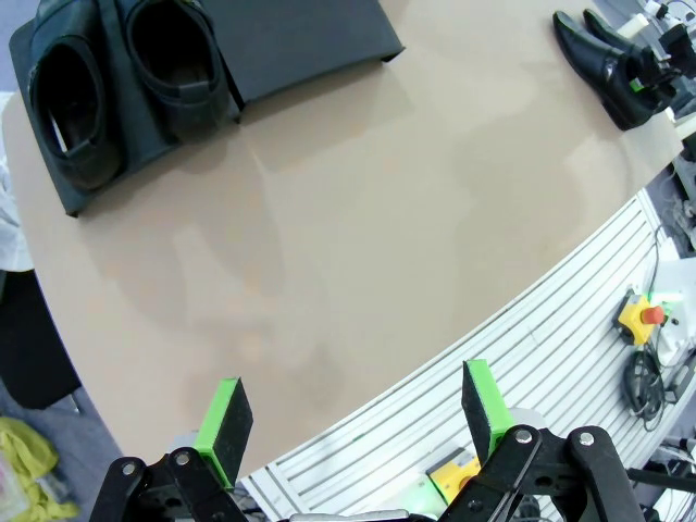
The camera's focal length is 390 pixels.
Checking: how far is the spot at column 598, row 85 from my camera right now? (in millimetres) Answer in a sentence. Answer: From the lens, the spot at column 598, row 85 is about 575 millimetres away.
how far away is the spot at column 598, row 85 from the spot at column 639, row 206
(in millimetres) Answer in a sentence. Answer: The segment joining the spot at column 639, row 206 and the spot at column 598, row 85 has a length of 354 millimetres.
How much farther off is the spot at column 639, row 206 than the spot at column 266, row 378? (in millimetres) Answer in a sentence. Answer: The extra depth of the spot at column 639, row 206 over the spot at column 266, row 378 is 356 millimetres.
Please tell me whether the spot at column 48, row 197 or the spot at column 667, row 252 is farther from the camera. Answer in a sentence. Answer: Of the spot at column 48, row 197 and the spot at column 667, row 252, the one with the larger depth is the spot at column 667, row 252.
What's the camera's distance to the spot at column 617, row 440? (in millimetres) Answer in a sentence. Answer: The camera's distance to the spot at column 617, row 440 comes out to 659 millimetres.
